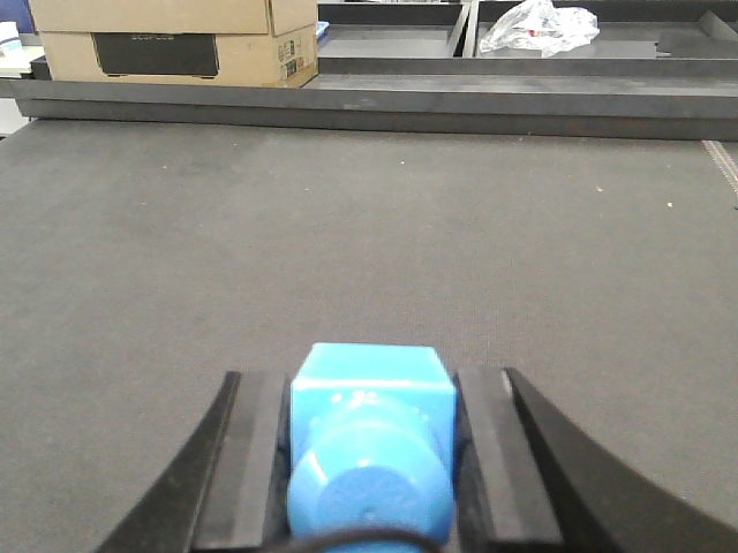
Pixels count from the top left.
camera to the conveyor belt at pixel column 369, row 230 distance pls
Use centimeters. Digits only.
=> 79.2
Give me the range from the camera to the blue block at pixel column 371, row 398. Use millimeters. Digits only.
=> 104
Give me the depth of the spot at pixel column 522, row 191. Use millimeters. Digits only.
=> 857
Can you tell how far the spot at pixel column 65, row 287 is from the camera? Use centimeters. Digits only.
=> 71.5
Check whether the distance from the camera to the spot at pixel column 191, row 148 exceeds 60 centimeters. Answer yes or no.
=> Yes.
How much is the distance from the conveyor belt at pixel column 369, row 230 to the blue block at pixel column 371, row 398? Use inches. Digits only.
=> 27.2
